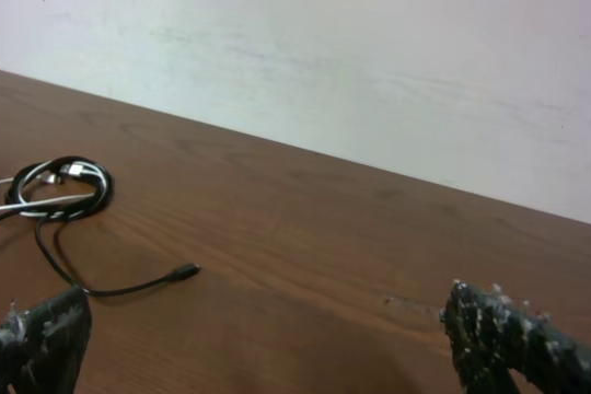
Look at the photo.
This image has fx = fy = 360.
Query: fingertips to the coil at [60, 185] under 90 centimetres? Answer yes or no.
Result: Yes
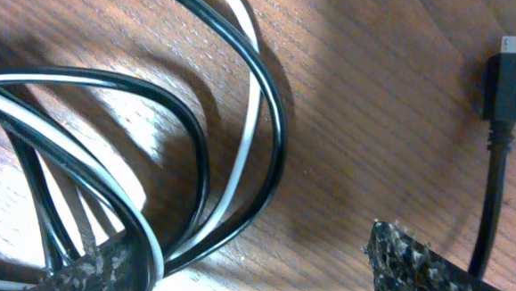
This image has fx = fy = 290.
Query: fingertips to the black plug at [510, 83] under 7 centimetres? Answer yes or no.
Result: No
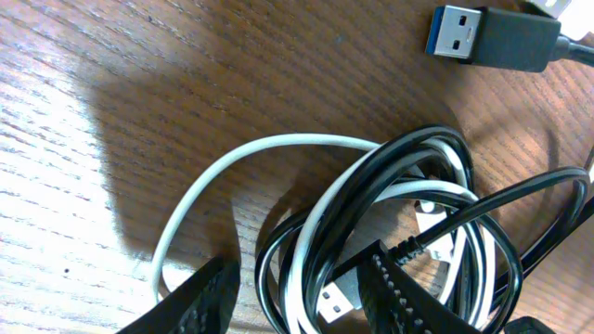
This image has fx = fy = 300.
Query: fingertips to the blue insert at [434, 28] under 11 centimetres? Answer yes or no.
Result: Yes
